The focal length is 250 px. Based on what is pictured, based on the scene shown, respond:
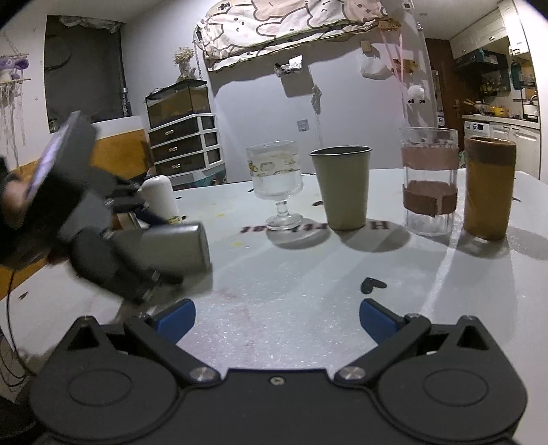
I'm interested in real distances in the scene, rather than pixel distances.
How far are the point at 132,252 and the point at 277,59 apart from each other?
3.952 feet

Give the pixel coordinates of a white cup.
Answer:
[159, 197]

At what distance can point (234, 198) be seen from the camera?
0.58m

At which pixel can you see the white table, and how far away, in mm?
[308,308], 208 mm

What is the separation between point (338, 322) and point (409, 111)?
1177mm

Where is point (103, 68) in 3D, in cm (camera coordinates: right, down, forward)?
(-112.7, -108.5, 106.4)

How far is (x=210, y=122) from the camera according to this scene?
1.20 metres

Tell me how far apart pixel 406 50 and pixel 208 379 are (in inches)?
52.43

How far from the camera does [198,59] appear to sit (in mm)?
1103

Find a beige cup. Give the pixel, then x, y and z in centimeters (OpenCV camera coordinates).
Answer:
(343, 187), at (7.7, -6.2, 30.0)

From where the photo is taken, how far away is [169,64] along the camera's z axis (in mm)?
1146

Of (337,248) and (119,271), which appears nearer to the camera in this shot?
(119,271)

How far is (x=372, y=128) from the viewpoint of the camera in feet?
3.55

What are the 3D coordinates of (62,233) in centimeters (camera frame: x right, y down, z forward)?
(-17.0, -0.3, 14.5)

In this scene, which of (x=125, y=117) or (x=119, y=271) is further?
(x=125, y=117)

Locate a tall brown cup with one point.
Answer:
[488,187]

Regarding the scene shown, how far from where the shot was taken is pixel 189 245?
250mm

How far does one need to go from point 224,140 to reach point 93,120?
82.2 cm

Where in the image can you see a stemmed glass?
(279, 185)

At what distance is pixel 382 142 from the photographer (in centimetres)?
109.7

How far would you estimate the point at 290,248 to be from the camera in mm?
313

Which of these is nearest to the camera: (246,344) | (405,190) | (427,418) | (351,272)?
(427,418)
